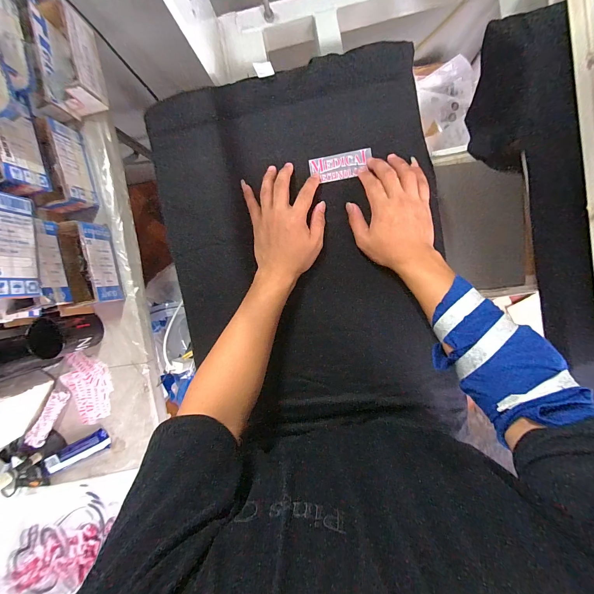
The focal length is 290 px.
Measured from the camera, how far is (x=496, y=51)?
0.439 m

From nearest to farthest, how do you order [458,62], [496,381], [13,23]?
[496,381] → [13,23] → [458,62]

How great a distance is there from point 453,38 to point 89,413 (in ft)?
4.540

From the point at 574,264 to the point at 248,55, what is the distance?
63.6cm

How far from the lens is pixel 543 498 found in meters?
0.292

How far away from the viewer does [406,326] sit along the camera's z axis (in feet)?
1.474

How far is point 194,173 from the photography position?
44.0cm

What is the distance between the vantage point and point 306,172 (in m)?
0.431

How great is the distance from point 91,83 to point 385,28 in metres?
0.761

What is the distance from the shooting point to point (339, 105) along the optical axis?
0.438 m

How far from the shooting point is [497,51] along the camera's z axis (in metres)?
0.438

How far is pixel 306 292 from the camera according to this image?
1.482ft

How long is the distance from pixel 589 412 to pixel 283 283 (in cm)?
32.9

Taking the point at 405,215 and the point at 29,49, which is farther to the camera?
the point at 29,49

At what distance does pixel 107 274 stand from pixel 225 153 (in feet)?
1.159

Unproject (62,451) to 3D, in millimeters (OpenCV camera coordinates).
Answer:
(-536, 353, 664)

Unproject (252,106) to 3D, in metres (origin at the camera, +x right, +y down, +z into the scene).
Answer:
(-0.068, -0.287, 0.437)

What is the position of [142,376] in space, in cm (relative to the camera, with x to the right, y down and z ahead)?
(-33.4, 17.2, 62.6)

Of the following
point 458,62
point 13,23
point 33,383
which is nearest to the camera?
point 13,23

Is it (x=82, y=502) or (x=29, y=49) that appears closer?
(x=29, y=49)

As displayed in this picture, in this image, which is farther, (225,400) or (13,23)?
(13,23)

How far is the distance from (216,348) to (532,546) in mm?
397

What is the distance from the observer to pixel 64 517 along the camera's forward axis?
693mm
